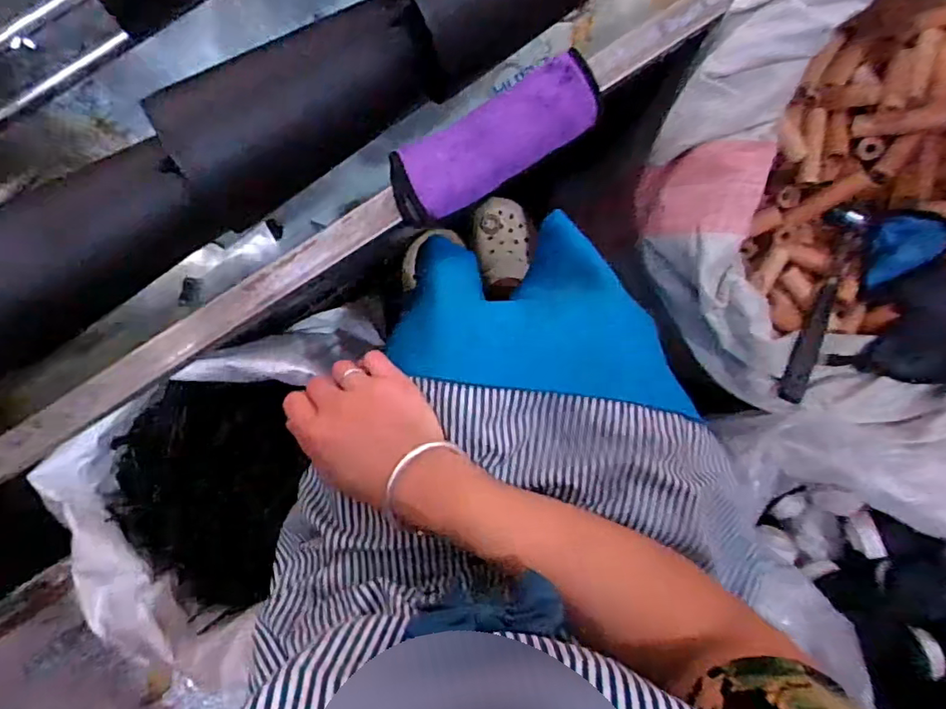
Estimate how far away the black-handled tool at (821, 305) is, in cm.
58.4
